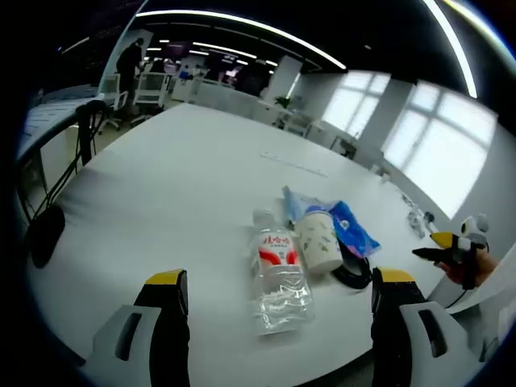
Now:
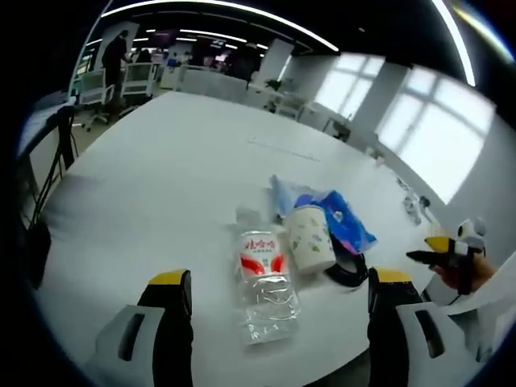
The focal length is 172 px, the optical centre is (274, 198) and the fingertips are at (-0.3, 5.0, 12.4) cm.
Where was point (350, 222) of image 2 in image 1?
[355, 230]
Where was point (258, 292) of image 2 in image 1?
[275, 280]
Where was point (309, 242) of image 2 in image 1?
[318, 242]
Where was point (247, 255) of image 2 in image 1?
[265, 248]
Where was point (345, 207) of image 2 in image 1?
[351, 216]
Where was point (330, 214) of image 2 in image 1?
[337, 222]
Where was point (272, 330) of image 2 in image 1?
[285, 322]
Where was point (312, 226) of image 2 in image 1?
[321, 228]
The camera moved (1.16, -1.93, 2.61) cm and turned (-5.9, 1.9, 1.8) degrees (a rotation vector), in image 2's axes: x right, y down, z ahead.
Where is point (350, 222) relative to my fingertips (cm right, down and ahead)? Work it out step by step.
Match in image 1: (355, 230)
Lens distortion: too large to triangulate
Depth by eye ≈ 29.9 cm
Right of the camera ≈ 14.2 cm
Down from the camera ≈ 4.4 cm
From the fingertips = (right, down, depth) − fingertips = (14.2, 4.4, 29.9) − (-0.3, 5.0, 12.4) = (14.5, -0.6, 17.5) cm
Between the fingers? no
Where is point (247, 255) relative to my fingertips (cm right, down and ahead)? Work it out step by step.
Match in image 1: (265, 248)
Lens distortion: small
Corrected for the turn = (265, 248) rotated by (5.9, -1.9, -1.8) degrees = (261, 230)
Parallax in y = 230 − 255 = -25 px
Pixels from centre = 230 − 198 = 32 px
Depth = (focal length × move down − pixels from centre × move ahead) ÷ parallax = (172 × (-1.93) − 32 × 2.61) ÷ (-25) = (-331.96 − 83.52) ÷ (-25) = -415.48 ÷ (-25) = 16.6 cm
Right of the camera ≈ -2.8 cm
Down from the camera ≈ 5.7 cm
From the fingertips = (right, down, depth) − fingertips = (-2.8, 5.7, 16.6) − (-0.3, 5.0, 12.4) = (-2.5, 0.7, 4.2) cm
Between the fingers? no
